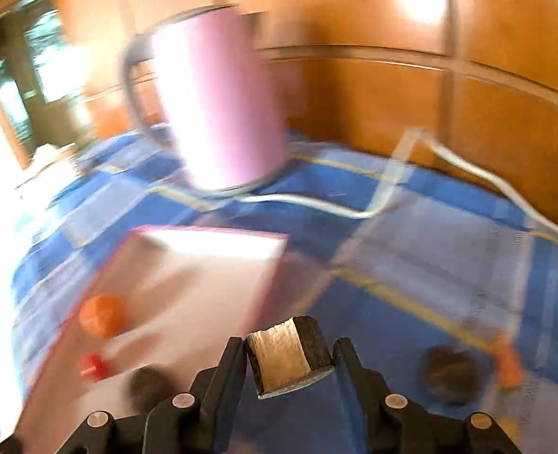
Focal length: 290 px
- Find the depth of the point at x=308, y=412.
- around 16.5 centimeters
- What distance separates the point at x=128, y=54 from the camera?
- around 28.2 centimeters
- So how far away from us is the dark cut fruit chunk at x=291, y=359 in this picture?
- around 10.3 centimeters
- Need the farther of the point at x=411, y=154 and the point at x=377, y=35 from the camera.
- the point at x=411, y=154
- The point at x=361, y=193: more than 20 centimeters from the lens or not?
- yes
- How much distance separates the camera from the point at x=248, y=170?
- around 35.7 centimeters
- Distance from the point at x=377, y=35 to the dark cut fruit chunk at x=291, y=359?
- around 38.6 centimeters
